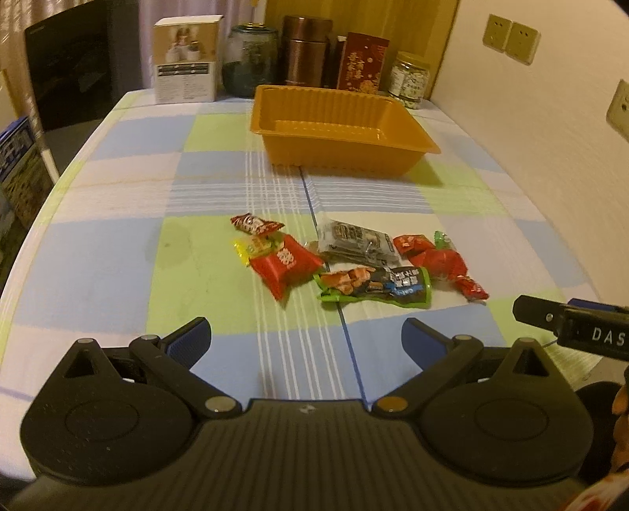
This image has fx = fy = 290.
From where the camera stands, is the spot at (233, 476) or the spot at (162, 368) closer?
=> spot at (233, 476)
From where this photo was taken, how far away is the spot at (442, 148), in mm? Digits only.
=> 531
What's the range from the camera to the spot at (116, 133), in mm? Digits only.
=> 426
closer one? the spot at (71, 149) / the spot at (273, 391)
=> spot at (273, 391)
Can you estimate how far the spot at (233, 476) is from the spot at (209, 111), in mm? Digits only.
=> 587
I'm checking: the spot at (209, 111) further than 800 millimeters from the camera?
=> No
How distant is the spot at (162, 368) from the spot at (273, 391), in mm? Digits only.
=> 155
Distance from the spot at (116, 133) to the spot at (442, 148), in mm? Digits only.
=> 635
